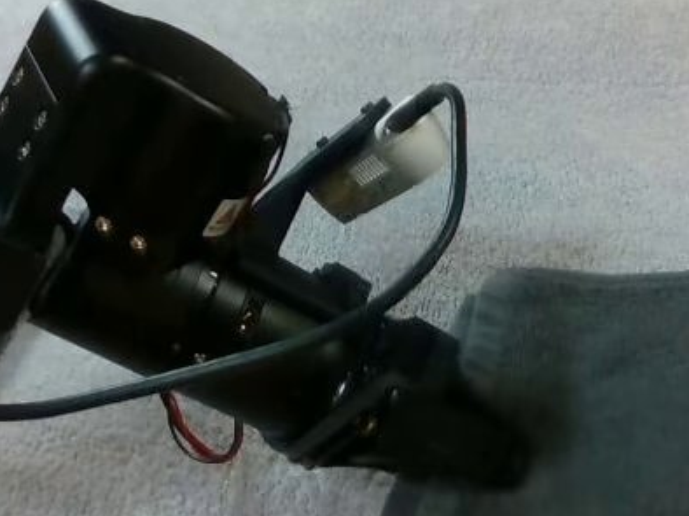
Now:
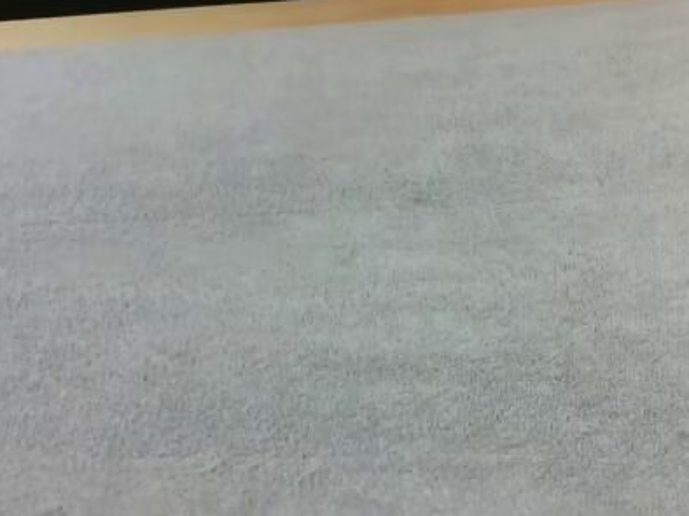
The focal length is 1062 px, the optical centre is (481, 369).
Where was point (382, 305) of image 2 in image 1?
out of view
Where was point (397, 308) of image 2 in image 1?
out of view
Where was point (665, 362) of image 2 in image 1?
out of view
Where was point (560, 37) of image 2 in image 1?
out of view
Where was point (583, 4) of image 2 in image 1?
out of view
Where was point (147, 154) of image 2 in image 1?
out of view
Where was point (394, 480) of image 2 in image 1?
out of view
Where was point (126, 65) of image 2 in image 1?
out of view
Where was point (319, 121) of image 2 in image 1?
out of view
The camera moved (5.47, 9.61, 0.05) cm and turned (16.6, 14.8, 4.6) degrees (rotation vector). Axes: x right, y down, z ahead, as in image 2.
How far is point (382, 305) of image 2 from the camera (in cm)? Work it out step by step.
In image 1: out of view, so can't triangulate
Estimated depth ≈ 48.6 cm
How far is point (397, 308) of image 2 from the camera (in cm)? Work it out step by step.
In image 1: out of view, so can't triangulate
Estimated depth ≈ 48.2 cm
